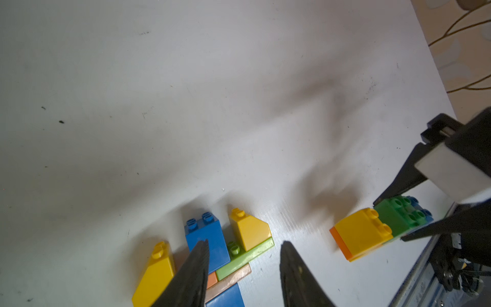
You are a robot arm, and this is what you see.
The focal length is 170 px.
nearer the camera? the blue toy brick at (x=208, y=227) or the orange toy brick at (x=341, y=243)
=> The blue toy brick.
